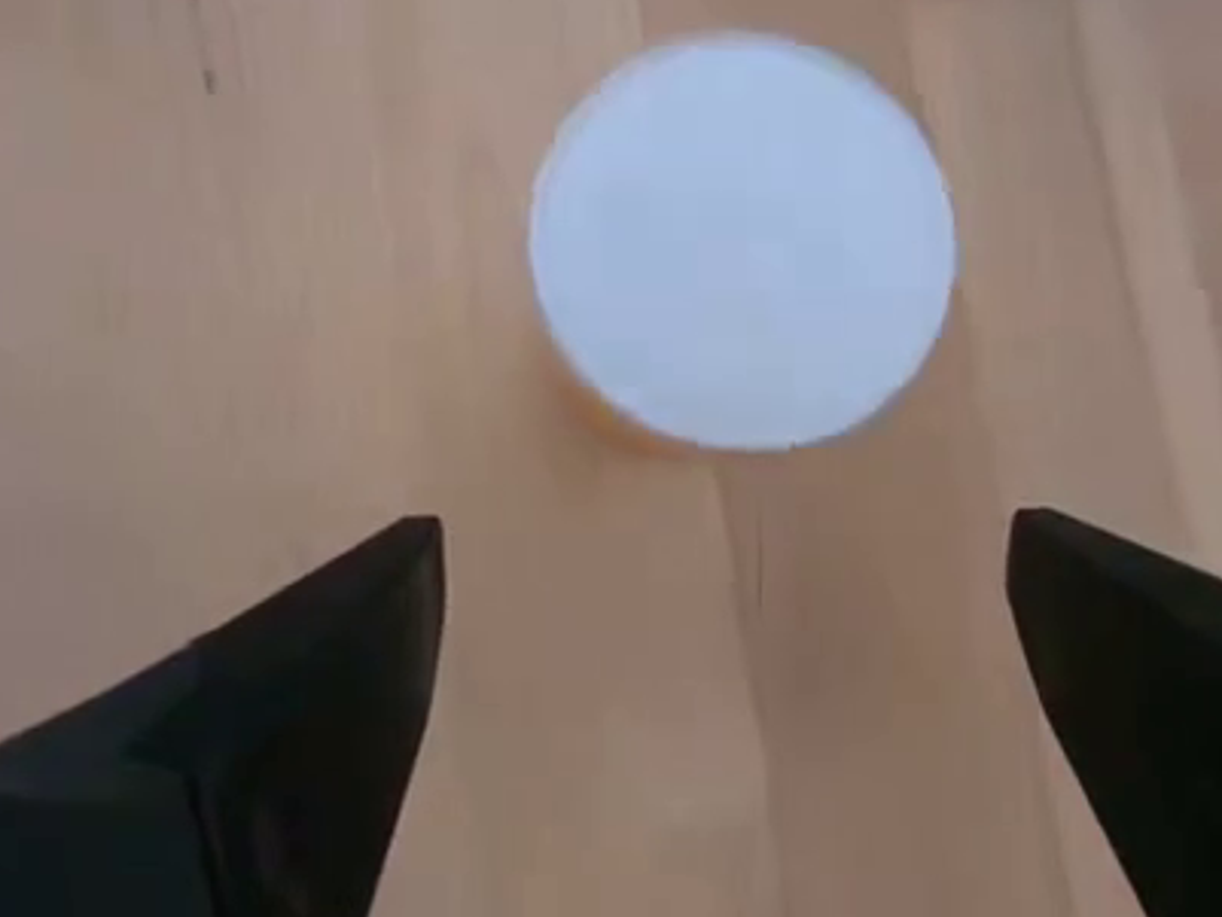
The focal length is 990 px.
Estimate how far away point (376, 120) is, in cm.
16.6
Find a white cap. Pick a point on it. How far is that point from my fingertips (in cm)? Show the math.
Where the fingertips would meet: at (744, 567), depth ≈ 10.9 cm
White cap: at (742, 236), depth ≈ 10.0 cm
Ahead = object depth - fingertip depth = 10.0 - 10.9 = -0.9 cm
Right of the fingertips ≈ -0.1 cm
Down from the fingertips ≈ -3.5 cm
Straight-line distance = sqrt(ahead^2 + right^2 + down^2) = sqrt((-0.9)^2 + (-0.1)^2 + (-3.5)^2) = 3.6 cm
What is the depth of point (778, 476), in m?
0.166
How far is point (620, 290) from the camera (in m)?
0.098
